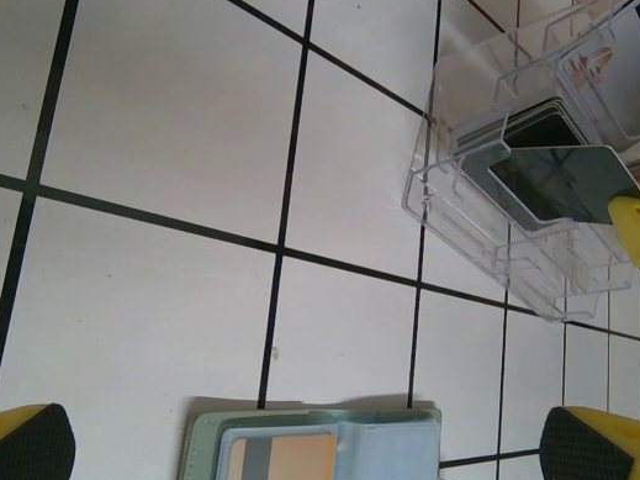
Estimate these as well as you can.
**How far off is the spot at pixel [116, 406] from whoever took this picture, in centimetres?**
16.0 cm

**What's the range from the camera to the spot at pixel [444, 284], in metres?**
0.294 m

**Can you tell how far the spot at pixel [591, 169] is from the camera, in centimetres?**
24.5 cm

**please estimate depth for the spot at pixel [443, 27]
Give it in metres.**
0.310 m

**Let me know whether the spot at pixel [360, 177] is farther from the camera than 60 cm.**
No

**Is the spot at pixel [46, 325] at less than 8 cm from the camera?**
No

